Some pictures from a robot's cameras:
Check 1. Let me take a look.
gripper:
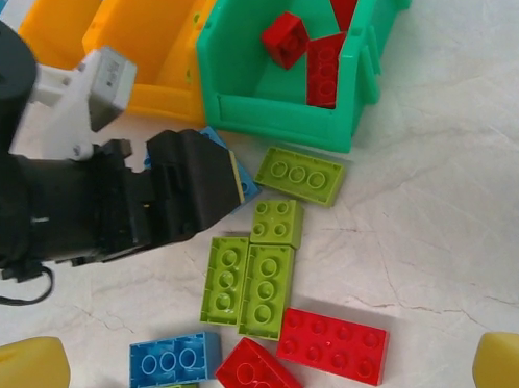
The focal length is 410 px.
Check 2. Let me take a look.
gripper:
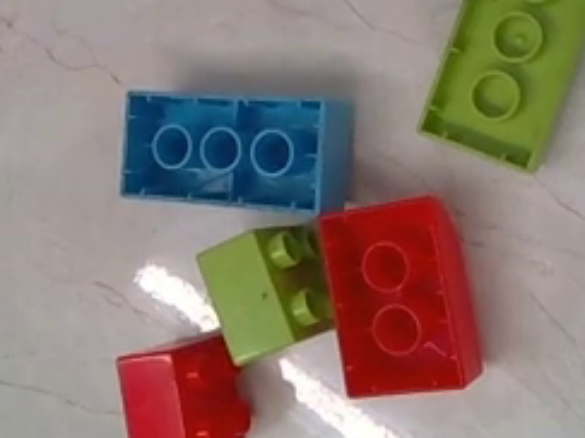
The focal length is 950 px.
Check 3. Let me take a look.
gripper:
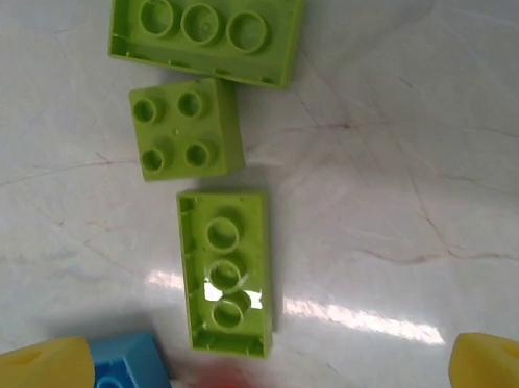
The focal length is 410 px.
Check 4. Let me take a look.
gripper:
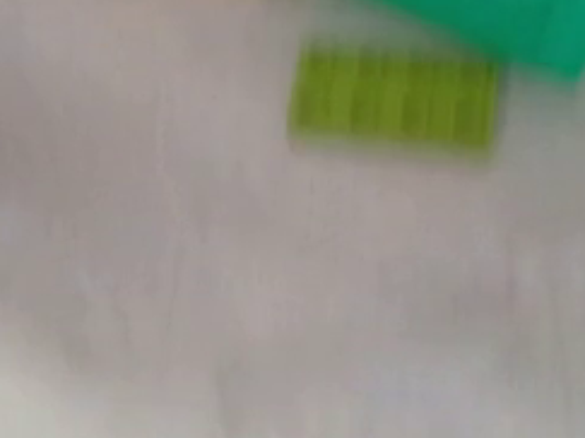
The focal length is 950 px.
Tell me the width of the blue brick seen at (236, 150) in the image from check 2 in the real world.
Edge to edge, the blue brick seen at (236, 150) in the image from check 2 spans 3.1 cm.
